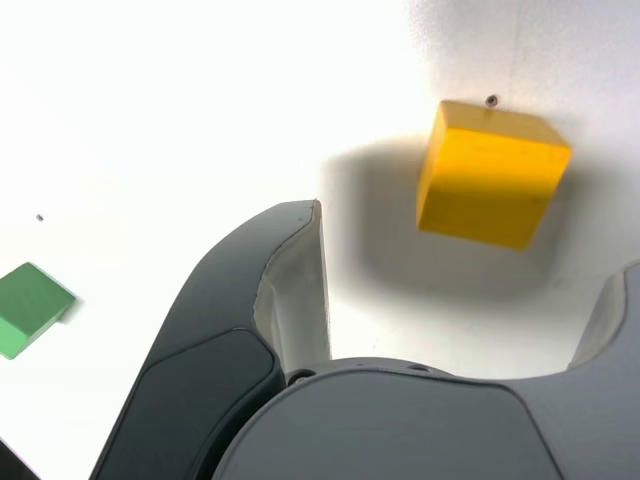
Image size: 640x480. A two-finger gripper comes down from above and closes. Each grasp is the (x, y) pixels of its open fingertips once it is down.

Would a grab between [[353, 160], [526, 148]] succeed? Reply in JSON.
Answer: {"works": false, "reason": "finger_hits_object"}

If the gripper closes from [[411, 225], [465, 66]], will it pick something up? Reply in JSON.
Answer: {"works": true}

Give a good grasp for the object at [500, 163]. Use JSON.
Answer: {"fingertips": [[441, 57], [483, 251]]}

